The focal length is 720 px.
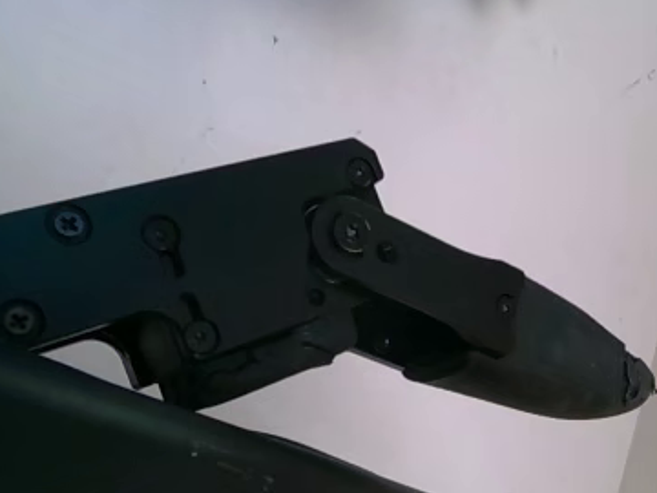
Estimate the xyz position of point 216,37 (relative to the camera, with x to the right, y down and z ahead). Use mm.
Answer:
(-38, -71, 259)

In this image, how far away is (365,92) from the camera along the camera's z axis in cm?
31.7

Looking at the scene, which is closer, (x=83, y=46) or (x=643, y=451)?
(x=83, y=46)

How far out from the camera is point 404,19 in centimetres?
33.7

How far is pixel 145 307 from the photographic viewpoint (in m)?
0.076

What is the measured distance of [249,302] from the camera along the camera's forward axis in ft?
0.268

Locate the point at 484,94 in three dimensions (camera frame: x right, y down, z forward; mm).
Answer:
(84, -82, 389)

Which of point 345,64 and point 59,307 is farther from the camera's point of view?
point 345,64

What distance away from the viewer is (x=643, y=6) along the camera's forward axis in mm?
558

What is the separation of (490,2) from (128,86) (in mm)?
231

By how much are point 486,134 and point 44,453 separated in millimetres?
359

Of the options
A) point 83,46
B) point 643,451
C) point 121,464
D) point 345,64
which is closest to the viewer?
point 121,464

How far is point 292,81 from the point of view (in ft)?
0.935

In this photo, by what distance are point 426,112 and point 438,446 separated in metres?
0.172

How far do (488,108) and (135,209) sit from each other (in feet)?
1.115

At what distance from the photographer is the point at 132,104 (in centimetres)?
23.5

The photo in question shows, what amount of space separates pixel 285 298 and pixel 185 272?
0.47 inches

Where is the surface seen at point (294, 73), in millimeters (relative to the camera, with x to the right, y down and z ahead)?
(-12, -65, 286)

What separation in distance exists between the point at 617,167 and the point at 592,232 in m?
0.066

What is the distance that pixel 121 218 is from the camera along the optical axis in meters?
0.077

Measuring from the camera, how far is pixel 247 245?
83mm

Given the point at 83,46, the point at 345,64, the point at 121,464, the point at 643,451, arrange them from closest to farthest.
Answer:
the point at 121,464, the point at 83,46, the point at 345,64, the point at 643,451
